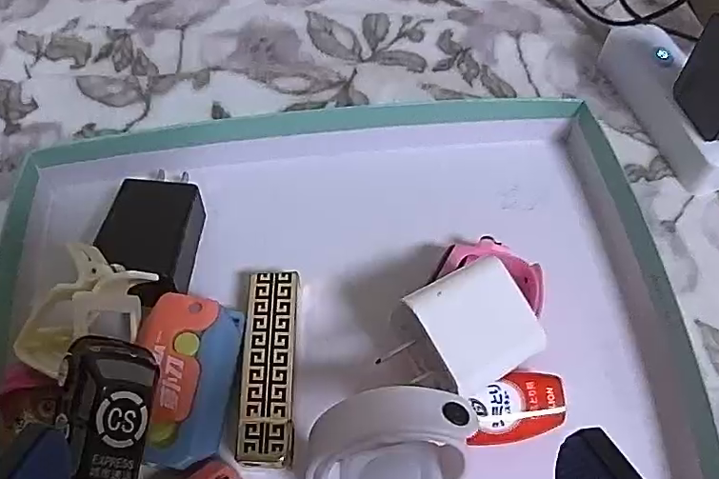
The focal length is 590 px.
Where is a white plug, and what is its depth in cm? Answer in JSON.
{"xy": [474, 339], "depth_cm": 19.3}
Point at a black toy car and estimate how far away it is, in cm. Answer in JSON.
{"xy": [105, 434], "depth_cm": 17.3}
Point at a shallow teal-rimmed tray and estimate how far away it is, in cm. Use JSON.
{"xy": [617, 196], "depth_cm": 25.5}
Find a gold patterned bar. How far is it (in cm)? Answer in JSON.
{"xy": [269, 368], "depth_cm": 22.2}
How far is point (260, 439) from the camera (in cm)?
20.8
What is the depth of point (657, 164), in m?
0.292
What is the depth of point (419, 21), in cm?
34.7
